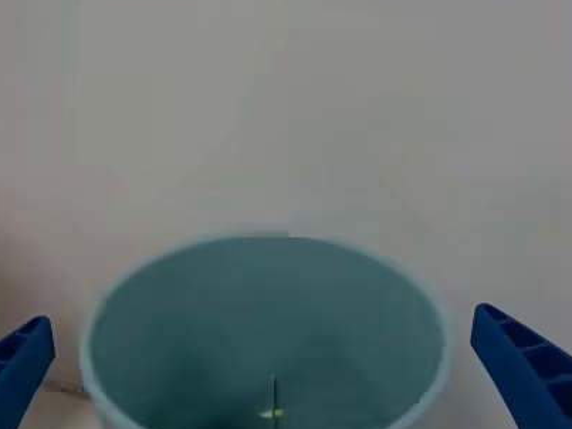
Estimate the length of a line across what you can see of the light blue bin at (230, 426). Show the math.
Actual span ≈ 12.8 cm
Edge pixels: (102, 426), (429, 426)
Apparent span = 429 − 102 = 327 px
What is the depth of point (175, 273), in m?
0.318
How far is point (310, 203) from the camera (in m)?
0.364
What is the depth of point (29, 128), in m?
0.427
